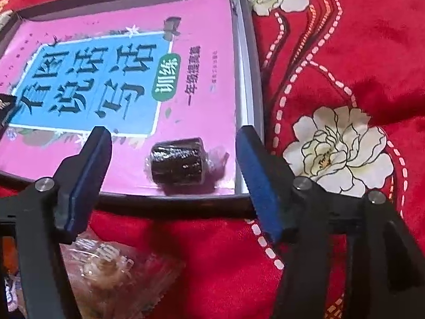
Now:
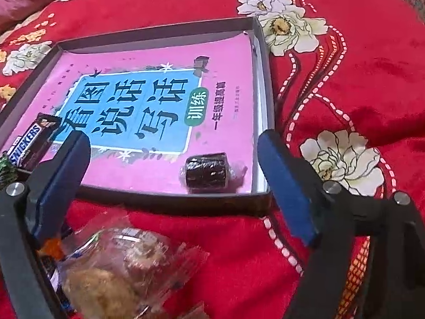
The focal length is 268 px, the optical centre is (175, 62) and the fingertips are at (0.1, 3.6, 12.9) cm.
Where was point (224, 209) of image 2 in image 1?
[202, 210]
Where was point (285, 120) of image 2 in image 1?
[274, 93]
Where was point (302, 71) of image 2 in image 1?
[292, 34]
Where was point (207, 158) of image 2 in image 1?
[178, 147]
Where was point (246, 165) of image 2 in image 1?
[227, 151]
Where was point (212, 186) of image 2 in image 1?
[185, 181]
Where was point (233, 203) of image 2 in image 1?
[212, 205]
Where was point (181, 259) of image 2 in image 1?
[150, 275]
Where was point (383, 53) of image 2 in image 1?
[381, 15]
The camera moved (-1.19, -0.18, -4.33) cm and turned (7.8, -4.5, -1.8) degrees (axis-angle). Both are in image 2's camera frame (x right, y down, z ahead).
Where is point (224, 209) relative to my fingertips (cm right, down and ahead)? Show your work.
Match in image 1: (202, 210)
Lens distortion: noticeable, but triangulation still works here
Without the rotation = (202, 210) rotated by (-7.8, 4.5, 1.8) degrees = (221, 265)
Disparity in y = 265 - 209 = 56 px
Pixels from centre = 265 - 62 = 203 px
Depth = (focal length * move down - pixels from centre * move ahead) / disparity = (268 * (-0.18) - 203 * (-4.33)) / 56 = (-48.24 - (-878.99)) / 56 = 830.75 / 56 = 14.8 cm
Right of the camera ≈ 3.1 cm
Down from the camera ≈ 9.2 cm
From the fingertips = (right, down, depth) - fingertips = (3.1, 9.2, 14.8) - (0.1, 3.6, 12.9) = (3.0, 5.6, 1.9) cm
Between the fingers? no
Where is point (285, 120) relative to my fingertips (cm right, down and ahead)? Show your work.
Match in image 1: (274, 93)
Lens distortion: too large to triangulate
Estimated depth ≈ 20.7 cm
Right of the camera ≈ 9.1 cm
Down from the camera ≈ 4.8 cm
From the fingertips = (right, down, depth) - fingertips = (9.1, 4.8, 20.7) - (0.1, 3.6, 12.9) = (9.0, 1.2, 7.8) cm
Between the fingers? no
